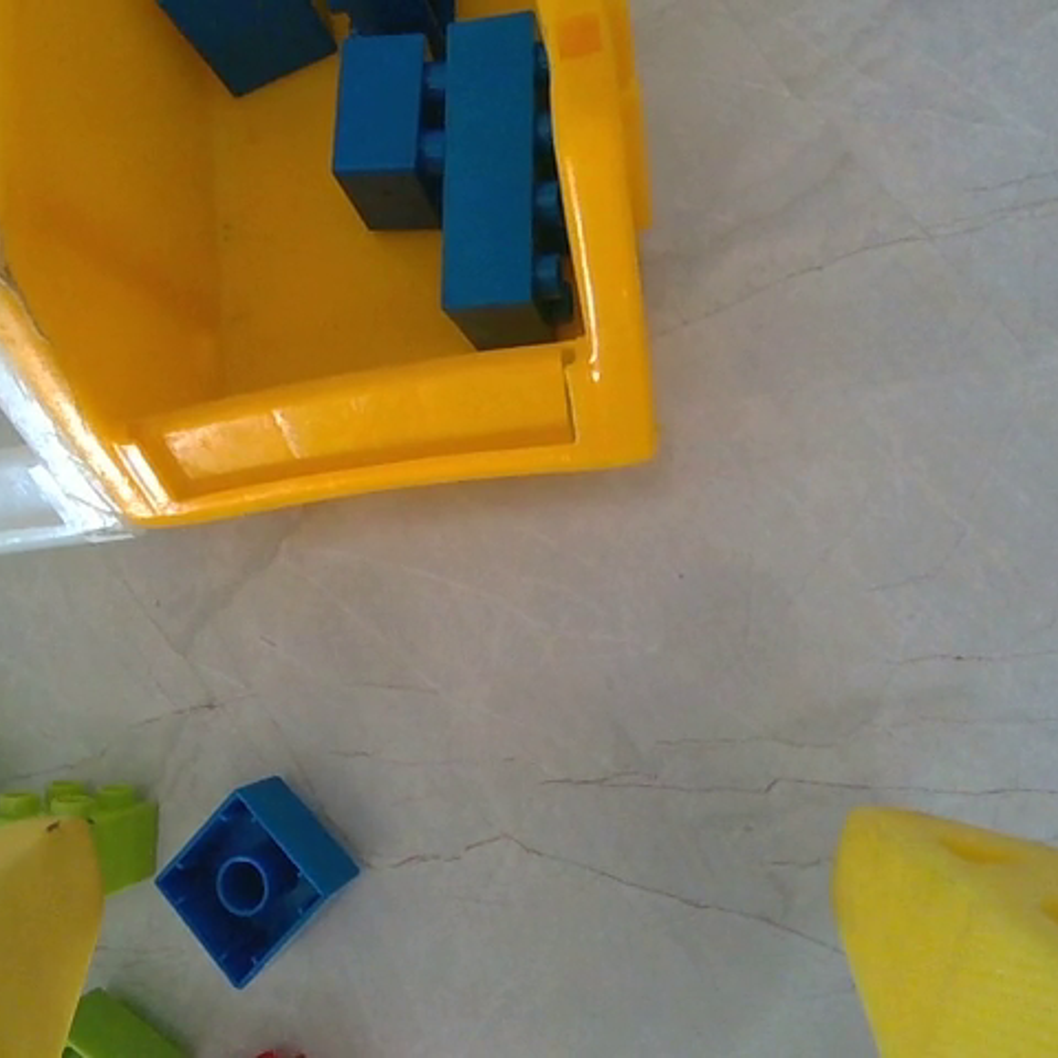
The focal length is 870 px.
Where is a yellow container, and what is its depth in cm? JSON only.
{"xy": [234, 351], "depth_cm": 22.8}
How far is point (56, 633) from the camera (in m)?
0.242
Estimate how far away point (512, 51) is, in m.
0.181
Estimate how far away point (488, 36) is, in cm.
18.3
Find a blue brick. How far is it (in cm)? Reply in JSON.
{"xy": [261, 869], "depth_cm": 19.1}
